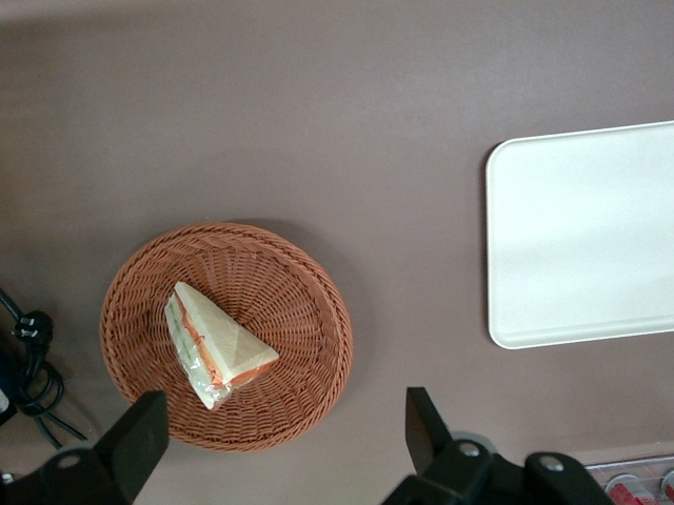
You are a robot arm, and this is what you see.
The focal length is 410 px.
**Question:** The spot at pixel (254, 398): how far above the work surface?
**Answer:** 1.7 centimetres

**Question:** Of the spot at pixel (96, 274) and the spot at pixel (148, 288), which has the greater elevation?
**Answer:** the spot at pixel (148, 288)

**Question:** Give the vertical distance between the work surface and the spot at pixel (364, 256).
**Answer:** 0.0 centimetres

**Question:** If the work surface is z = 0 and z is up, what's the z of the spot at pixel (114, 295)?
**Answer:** 5.6 centimetres

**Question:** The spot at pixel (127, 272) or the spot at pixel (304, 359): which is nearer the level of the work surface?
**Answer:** the spot at pixel (304, 359)

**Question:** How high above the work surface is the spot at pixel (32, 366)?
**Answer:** 1.5 centimetres

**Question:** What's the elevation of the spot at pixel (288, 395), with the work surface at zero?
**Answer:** 2.1 centimetres

